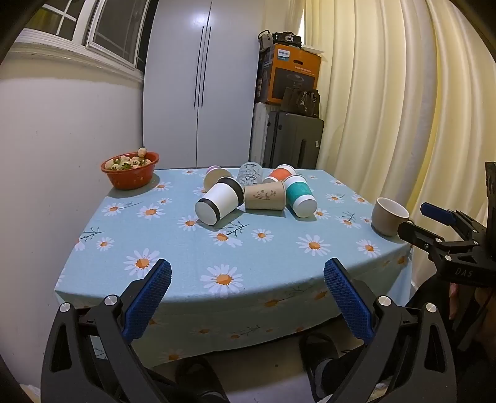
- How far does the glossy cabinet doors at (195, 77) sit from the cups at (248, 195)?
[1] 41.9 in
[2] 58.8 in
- [2]
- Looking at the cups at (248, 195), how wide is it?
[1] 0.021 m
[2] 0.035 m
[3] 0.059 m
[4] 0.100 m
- [3]
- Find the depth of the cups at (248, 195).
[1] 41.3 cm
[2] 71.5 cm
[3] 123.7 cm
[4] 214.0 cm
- [1]
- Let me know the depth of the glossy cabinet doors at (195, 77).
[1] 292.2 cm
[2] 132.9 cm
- [2]
